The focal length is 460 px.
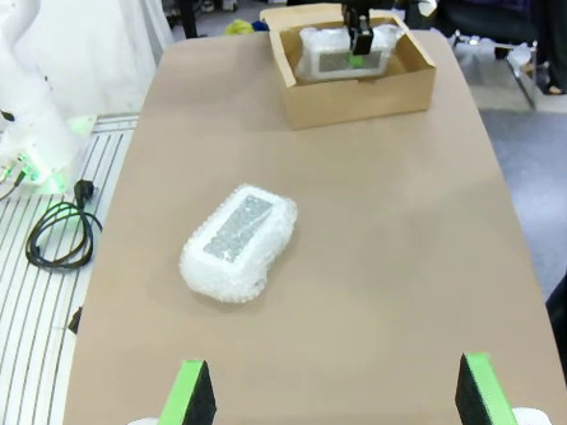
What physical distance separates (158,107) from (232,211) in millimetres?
350

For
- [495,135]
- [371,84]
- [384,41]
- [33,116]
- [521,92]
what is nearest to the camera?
[371,84]

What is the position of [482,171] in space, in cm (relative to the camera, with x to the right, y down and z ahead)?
(30.0, -6.6, 66.0)

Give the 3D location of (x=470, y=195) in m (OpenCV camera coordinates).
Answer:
(0.268, -0.027, 0.633)

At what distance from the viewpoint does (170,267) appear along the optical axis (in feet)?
1.96

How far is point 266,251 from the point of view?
21.22 inches

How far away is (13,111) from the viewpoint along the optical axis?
2.540 ft

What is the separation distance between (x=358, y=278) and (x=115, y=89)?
1794 mm

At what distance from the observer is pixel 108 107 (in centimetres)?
207.5

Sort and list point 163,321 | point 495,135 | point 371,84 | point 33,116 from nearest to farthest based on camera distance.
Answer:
1. point 163,321
2. point 371,84
3. point 33,116
4. point 495,135

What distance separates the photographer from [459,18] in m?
1.90

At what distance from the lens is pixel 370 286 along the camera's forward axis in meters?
0.56

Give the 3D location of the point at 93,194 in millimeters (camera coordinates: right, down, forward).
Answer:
(-377, -39, 873)

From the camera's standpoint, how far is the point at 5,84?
2.345 ft

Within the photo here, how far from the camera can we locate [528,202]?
68.45 inches

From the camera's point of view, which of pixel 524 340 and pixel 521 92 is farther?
pixel 521 92

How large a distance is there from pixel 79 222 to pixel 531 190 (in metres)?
1.73

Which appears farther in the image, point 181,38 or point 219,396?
point 181,38

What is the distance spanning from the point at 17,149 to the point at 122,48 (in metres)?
1.16

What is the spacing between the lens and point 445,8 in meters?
1.98

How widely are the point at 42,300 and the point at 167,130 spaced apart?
1.207ft

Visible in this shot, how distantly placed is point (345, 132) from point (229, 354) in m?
0.40

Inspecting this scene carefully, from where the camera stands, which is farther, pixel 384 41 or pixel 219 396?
pixel 384 41
